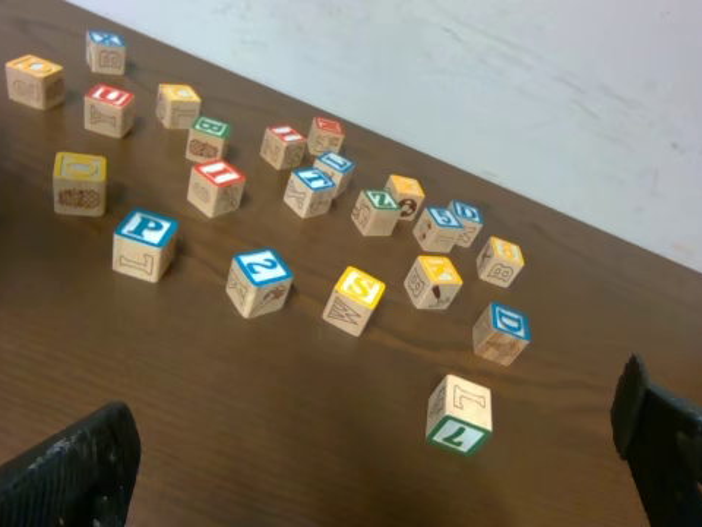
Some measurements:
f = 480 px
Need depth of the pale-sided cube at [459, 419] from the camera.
approx. 26.9 centimetres
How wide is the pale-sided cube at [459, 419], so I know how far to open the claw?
approx. 4.0 centimetres
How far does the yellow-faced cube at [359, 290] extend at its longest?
approx. 4.1 centimetres
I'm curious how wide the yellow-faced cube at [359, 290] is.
approx. 2.8 centimetres
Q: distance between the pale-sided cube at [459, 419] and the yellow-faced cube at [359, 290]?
approx. 10.4 centimetres
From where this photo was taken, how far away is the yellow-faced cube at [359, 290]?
approx. 31.9 centimetres
